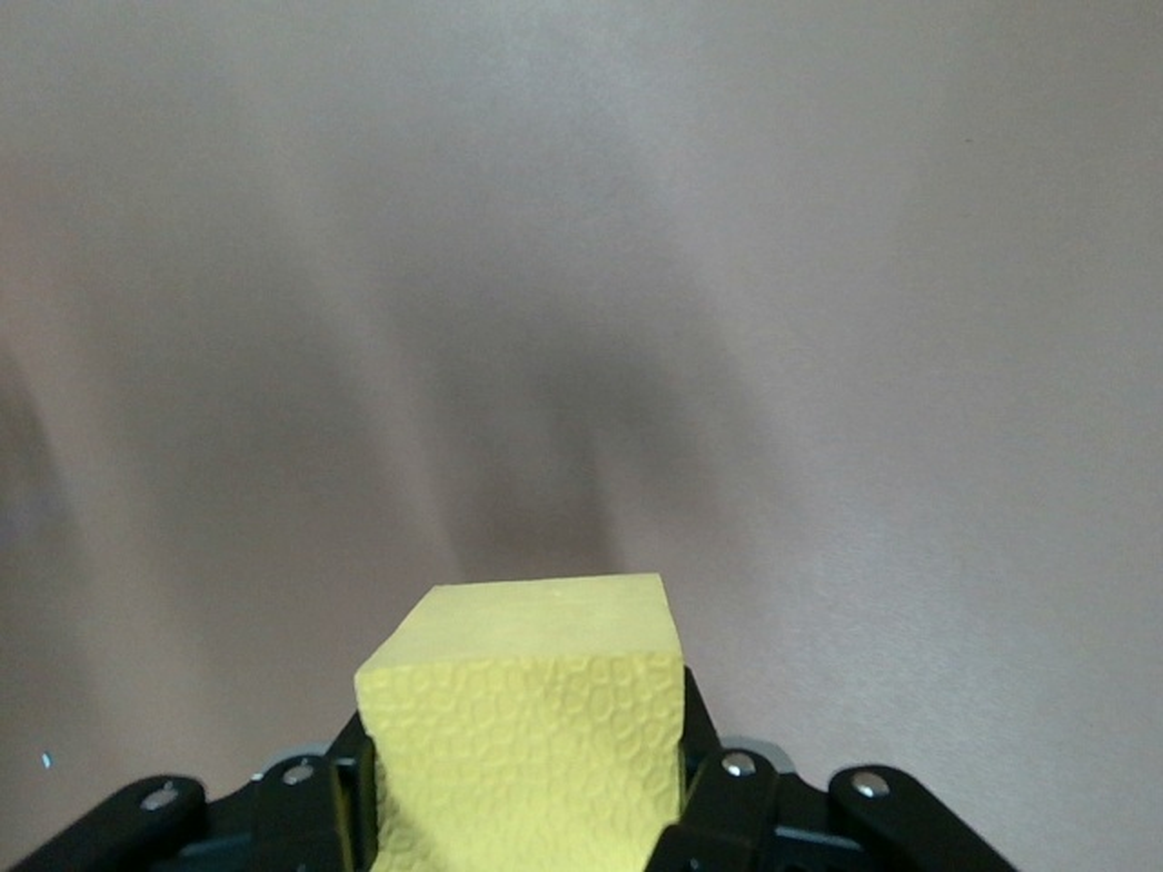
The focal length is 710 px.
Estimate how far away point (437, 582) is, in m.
0.304
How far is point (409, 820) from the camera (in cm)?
12.5
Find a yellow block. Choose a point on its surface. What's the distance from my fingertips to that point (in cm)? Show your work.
Where the fingertips would meet: pixel (539, 694), depth ≈ 16.4 cm
Yellow block: pixel (522, 700), depth ≈ 12.3 cm
Ahead = object depth − fingertip depth = 12.3 − 16.4 = -4.1 cm
Right of the fingertips ≈ 0.0 cm
Down from the fingertips ≈ -1.4 cm
Total distance = √(ahead² + right² + down²) = √((-4.1)² + 0.0² + (-1.4)²) = 4.3 cm
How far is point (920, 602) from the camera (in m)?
0.268
